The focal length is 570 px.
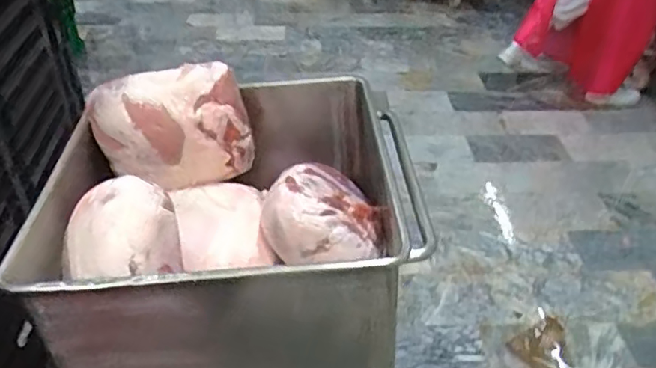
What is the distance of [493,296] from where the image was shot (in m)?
1.629

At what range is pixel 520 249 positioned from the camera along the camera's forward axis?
68.46 inches

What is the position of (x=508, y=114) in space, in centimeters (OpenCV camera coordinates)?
(72.1, -27.6, 227.7)

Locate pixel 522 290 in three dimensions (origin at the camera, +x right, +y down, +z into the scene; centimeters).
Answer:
(55.4, 30.4, 162.7)

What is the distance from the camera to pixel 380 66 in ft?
8.468

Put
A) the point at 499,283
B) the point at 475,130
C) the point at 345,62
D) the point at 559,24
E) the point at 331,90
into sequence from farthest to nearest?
the point at 345,62
the point at 475,130
the point at 559,24
the point at 499,283
the point at 331,90

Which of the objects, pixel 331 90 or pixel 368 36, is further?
pixel 368 36

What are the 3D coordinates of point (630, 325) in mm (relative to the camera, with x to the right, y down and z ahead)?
(810, 380, 1530)

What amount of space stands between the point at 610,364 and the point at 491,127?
1076 mm

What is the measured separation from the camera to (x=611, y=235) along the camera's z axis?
5.662 ft

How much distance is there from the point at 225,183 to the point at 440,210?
838 mm

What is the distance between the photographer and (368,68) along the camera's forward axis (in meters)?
2.580

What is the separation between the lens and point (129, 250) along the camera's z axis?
97.0 cm

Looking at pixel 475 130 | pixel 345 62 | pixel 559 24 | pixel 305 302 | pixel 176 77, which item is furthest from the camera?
pixel 345 62

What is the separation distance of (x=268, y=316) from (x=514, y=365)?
791 millimetres

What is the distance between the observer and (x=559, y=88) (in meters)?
2.223

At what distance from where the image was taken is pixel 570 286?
163.2 cm

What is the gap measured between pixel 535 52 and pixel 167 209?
1668 mm

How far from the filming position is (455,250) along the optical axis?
5.787 feet

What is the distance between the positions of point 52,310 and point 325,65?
1884 millimetres

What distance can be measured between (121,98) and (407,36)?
1.800m

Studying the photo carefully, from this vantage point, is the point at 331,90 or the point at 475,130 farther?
the point at 475,130

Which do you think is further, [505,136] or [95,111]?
[505,136]
